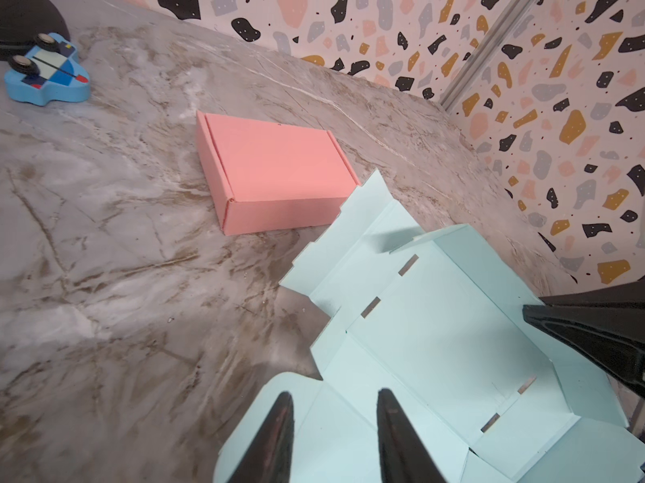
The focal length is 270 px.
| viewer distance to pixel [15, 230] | 7.6 inches |
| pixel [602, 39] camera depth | 21.0 inches |
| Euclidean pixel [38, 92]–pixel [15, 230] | 4.7 inches |
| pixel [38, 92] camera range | 9.4 inches |
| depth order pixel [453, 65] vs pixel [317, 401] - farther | pixel [453, 65] |
